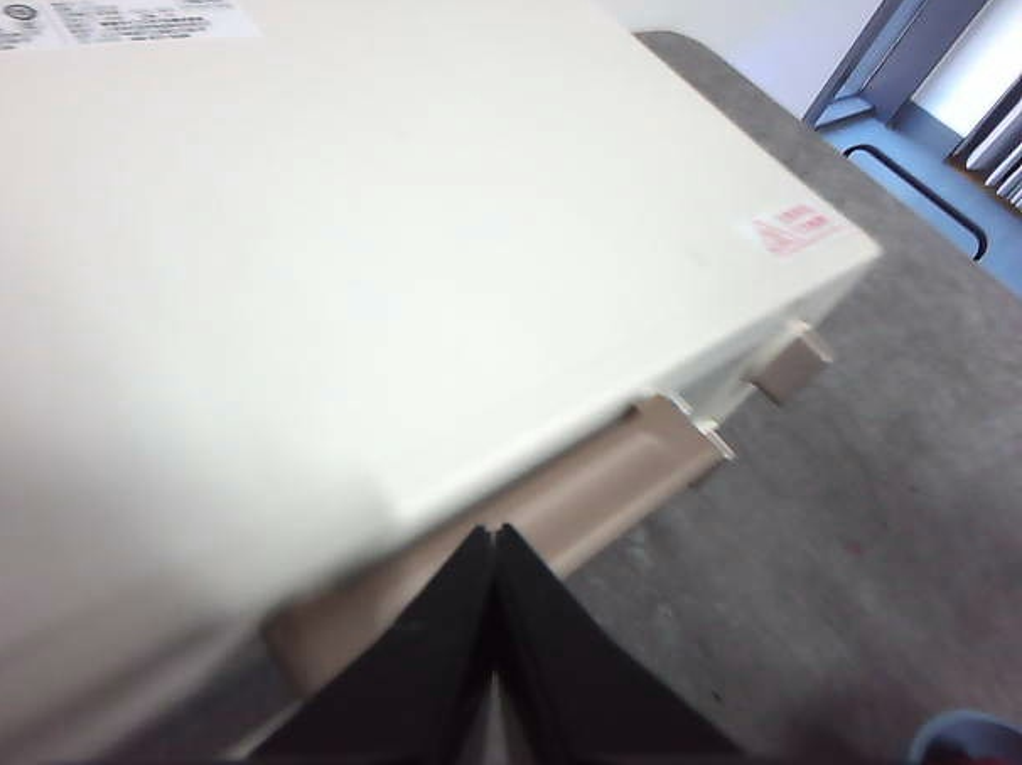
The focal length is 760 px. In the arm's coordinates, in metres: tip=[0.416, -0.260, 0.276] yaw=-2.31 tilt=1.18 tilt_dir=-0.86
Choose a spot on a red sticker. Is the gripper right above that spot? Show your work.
Red sticker: pixel (790, 228)
Going straight down, the gripper lands at: (448, 651)
Offset right in the image ~ 0.126 m
Offset up in the image ~ 0.180 m
Image right, in the arm's axes = (cos(yaw), sin(yaw)) = (cos(-2.31), sin(-2.31)) = (-0.674, -0.739)
Image up, in the arm's axes = (-sin(yaw), cos(yaw)) = (0.739, -0.674)
Move = offset right * image right + offset up * image up = 0.126 * (-0.674, -0.739) + 0.180 * (0.739, -0.674) = (0.048, -0.214) m
Target = tip + move = (0.416, -0.260) + (0.048, -0.214) = (0.464, -0.474) m
Distance to move = sqrt(0.048**2 + (-0.214)**2) = 0.219 m
Lined up (within 0.02 m)? 0.219 >= 0.02, so no
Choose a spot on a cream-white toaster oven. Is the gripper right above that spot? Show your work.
Cream-white toaster oven: pixel (333, 243)
Going straight down, the gripper lands at: (448, 651)
Offset right in the image ~ -0.039 m
Offset up in the image ~ 0.105 m
Image right, in the arm's axes = (cos(yaw), sin(yaw)) = (cos(-2.31), sin(-2.31)) = (-0.674, -0.739)
Image up, in the arm's axes = (-sin(yaw), cos(yaw)) = (0.739, -0.674)
Move = offset right * image right + offset up * image up = -0.039 * (-0.674, -0.739) + 0.105 * (0.739, -0.674) = (0.104, -0.042) m
Target = tip + move = (0.416, -0.260) + (0.104, -0.042) = (0.520, -0.302) m
Distance to move = sqrt(0.104**2 + (-0.042)**2) = 0.112 m
Lined up (within 0.02 m)? 0.112 >= 0.02, so no
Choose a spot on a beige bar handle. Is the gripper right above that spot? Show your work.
Beige bar handle: pixel (575, 492)
Going straight down, the gripper lands at: (448, 651)
Offset right in the image ~ 0.035 m
Offset up in the image ~ 0.052 m
Image right, in the arm's axes = (cos(yaw), sin(yaw)) = (cos(-2.31), sin(-2.31)) = (-0.674, -0.739)
Image up, in the arm's axes = (-sin(yaw), cos(yaw)) = (0.739, -0.674)
Move = offset right * image right + offset up * image up = 0.035 * (-0.674, -0.739) + 0.052 * (0.739, -0.674) = (0.015, -0.061) m
Target = tip + move = (0.416, -0.260) + (0.015, -0.061) = (0.431, -0.321) m
Distance to move = sqrt(0.015**2 + (-0.061)**2) = 0.063 m
Lined up (within 0.02 m)? 0.063 >= 0.02, so no
